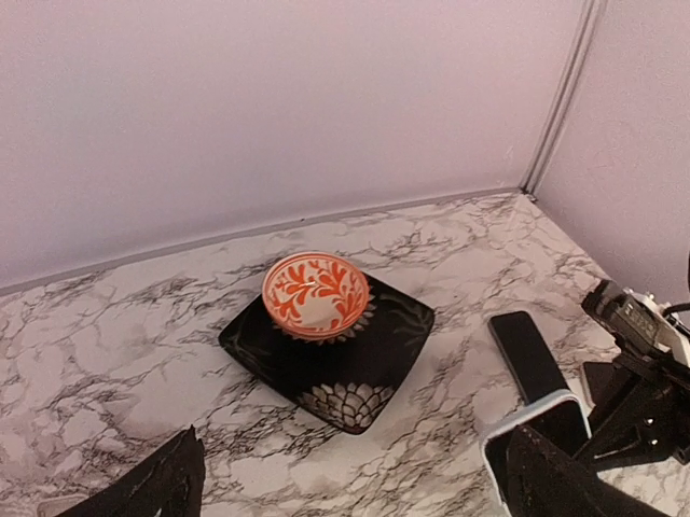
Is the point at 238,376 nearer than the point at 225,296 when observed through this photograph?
Yes

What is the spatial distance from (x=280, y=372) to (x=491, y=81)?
574mm

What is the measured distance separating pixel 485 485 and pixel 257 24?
1.895 ft

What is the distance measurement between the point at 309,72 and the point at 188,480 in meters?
0.48

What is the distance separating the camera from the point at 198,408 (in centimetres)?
33.9

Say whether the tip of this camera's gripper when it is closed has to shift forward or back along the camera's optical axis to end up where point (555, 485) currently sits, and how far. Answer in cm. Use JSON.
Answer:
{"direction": "back", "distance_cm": 2.9}

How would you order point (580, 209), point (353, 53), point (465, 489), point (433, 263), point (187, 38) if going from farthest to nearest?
point (580, 209) → point (433, 263) → point (353, 53) → point (187, 38) → point (465, 489)

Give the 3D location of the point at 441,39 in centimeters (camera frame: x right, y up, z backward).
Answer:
(13.6, 34.5, -46.9)

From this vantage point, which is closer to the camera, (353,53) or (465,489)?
(465,489)

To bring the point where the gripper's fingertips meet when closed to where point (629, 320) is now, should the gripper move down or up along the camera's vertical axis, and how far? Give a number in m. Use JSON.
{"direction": "up", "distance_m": 0.021}

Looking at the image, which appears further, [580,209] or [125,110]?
[580,209]

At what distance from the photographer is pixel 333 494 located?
0.29 meters

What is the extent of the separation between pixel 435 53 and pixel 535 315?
1.382ft

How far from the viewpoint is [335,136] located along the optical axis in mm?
521

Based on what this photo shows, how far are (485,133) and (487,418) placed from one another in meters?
0.51

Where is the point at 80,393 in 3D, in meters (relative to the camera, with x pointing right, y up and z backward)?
(-0.312, -0.147, -0.320)

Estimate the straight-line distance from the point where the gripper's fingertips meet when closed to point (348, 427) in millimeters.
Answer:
249

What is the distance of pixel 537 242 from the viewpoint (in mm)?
611

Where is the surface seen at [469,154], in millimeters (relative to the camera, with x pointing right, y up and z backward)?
(228, 215, -658)

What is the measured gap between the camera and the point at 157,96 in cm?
37.2

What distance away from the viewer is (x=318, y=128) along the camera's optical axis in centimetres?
50.1

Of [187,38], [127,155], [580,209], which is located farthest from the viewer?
[580,209]

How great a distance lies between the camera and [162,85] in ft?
1.20

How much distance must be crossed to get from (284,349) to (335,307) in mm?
79

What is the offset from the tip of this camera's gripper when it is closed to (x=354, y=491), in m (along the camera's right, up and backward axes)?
(0.001, -0.160, -0.206)

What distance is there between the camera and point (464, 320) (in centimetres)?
46.4

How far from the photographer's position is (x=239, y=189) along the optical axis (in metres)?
0.51
